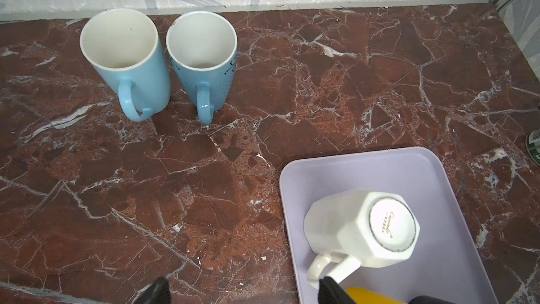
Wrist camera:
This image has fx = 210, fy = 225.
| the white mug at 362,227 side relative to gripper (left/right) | Right |
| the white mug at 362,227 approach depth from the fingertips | 3 inches |
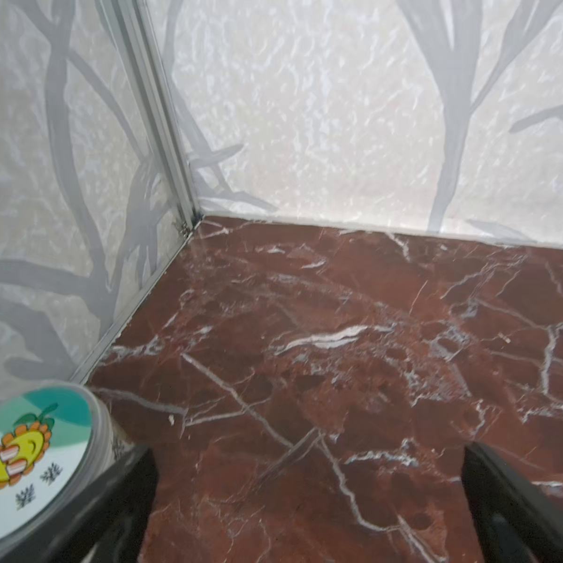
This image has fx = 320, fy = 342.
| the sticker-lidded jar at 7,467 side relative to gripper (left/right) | Left |
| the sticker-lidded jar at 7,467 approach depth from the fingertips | 2 inches |
